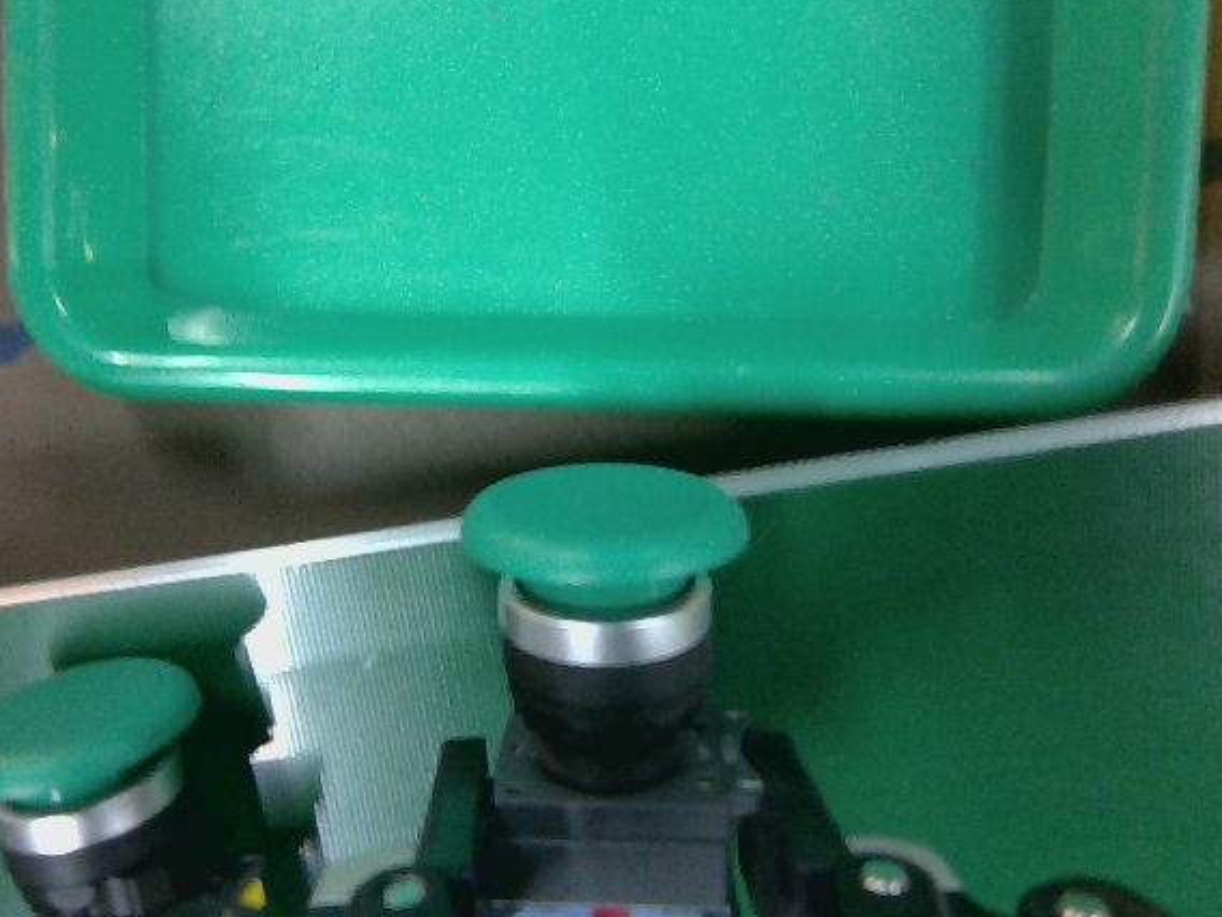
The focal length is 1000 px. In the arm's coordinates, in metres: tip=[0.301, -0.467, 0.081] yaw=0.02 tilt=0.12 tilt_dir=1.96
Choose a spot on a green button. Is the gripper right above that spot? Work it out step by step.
Green button: pixel (57, 745)
Going straight down, the gripper lands at: (611, 795)
Error right in the picture ≈ -0.088 m
Error up in the picture ≈ 0.010 m
Picture right, in the arm's axes = (cos(yaw), sin(yaw)) = (cos(0.02), sin(0.02)) = (1.000, 0.020)
Picture up, in the arm's axes = (-sin(yaw), cos(yaw)) = (-0.020, 1.000)
Move = error right · picture right + error up · picture up = -0.088 · (1.000, 0.020) + 0.010 · (-0.020, 1.000) = (-0.088, 0.008) m
New position = tip + move = (0.301, -0.467) + (-0.088, 0.008) = (0.213, -0.459) m
Length of the move = √((-0.088)² + 0.008²) = 0.088 m
Lined up (within 0.02 m)? 0.088 ≥ 0.02, so no
